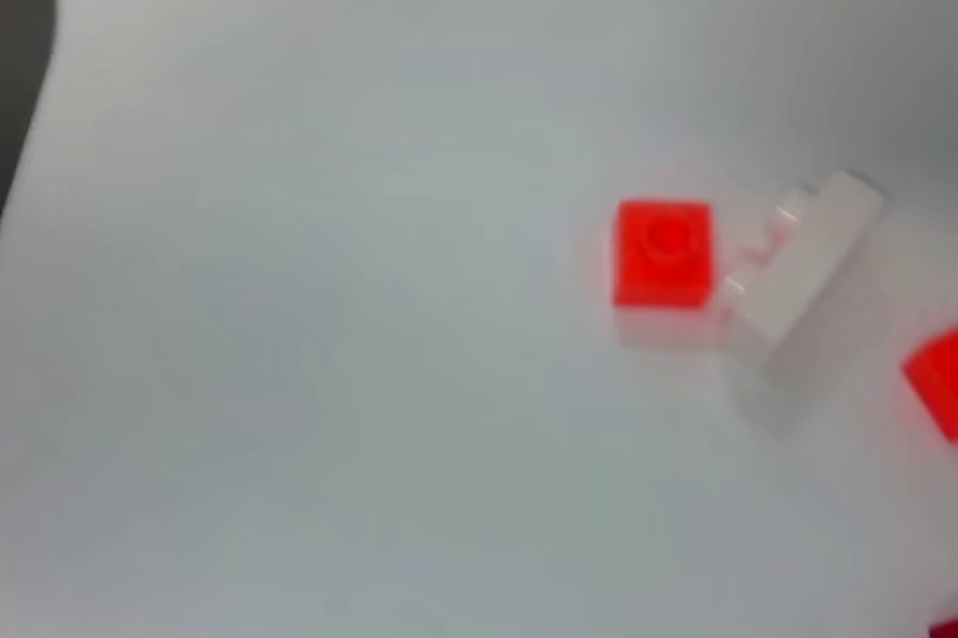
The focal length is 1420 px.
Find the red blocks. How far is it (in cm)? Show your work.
Pixel: (664, 253)
Opposite edges: (663, 201), (663, 309)
Size in the image = 309 - 201 = 108 px
Real size ~ 1.8 cm
Distance from the camera = focal length * real size / size in the image = 1420 * 1.8 / 108 = 23.7 cm
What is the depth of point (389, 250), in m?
0.247
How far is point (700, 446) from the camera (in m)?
0.236
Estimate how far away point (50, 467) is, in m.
0.234
